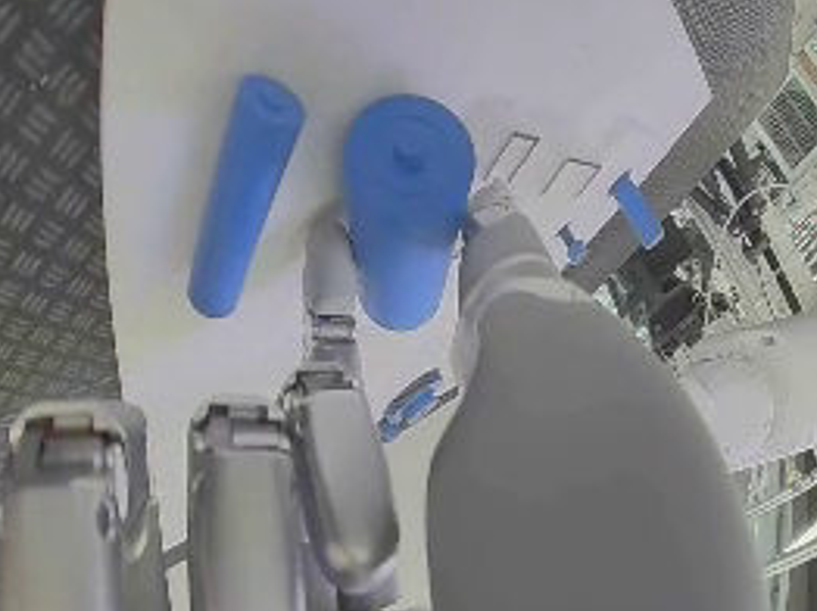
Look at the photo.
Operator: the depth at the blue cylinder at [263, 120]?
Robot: About 72 millimetres
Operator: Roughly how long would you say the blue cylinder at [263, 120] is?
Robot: About 50 millimetres
